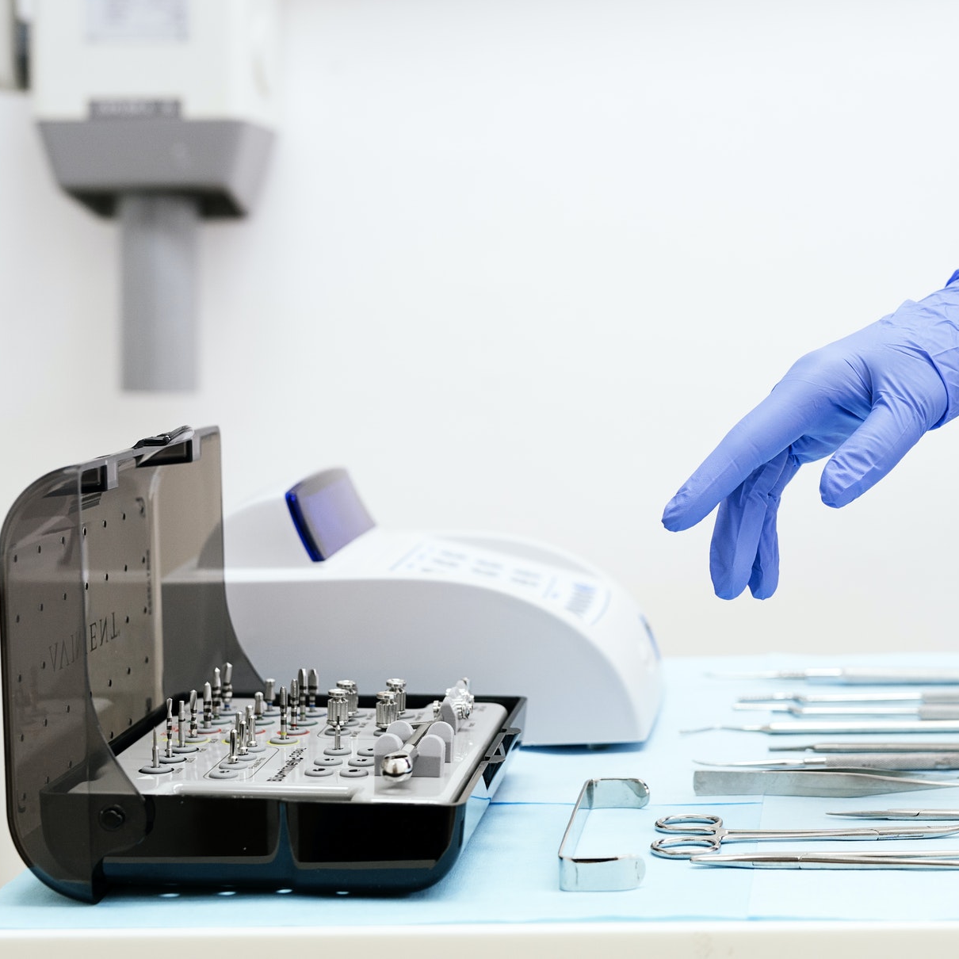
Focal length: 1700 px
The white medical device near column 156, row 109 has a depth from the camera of 47.0 inches.
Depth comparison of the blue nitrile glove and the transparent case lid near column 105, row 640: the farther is the blue nitrile glove.
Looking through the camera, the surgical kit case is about 24.4 inches away.
